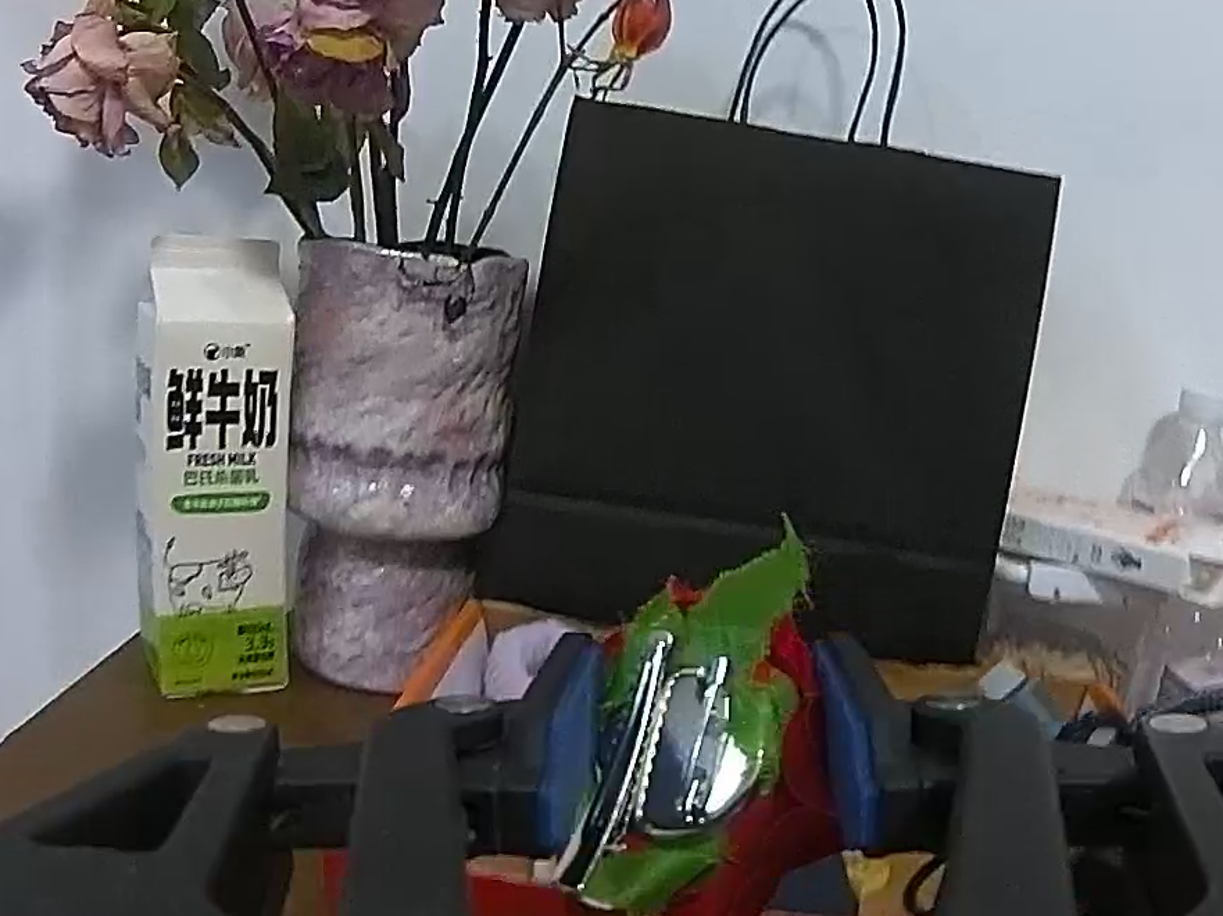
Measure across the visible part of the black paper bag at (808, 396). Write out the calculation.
Actual size ≈ 25.2 cm
Edge pixels: (527, 345), (1018, 434)
Apparent size = √((1018 − 527)² + (434 − 345)²) = 499 px
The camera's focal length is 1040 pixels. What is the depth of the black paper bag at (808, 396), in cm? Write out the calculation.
Distance = focal length × actual size ÷ apparent size = 1040 × 25.2 ÷ 499 = 52.5 cm
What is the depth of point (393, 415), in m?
0.500
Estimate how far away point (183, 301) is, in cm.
45.6
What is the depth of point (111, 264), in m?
0.611
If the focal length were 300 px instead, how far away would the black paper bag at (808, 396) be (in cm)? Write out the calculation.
Distance = focal length × actual size ÷ apparent size = 300 × 25.2 ÷ 499 = 15.2 cm
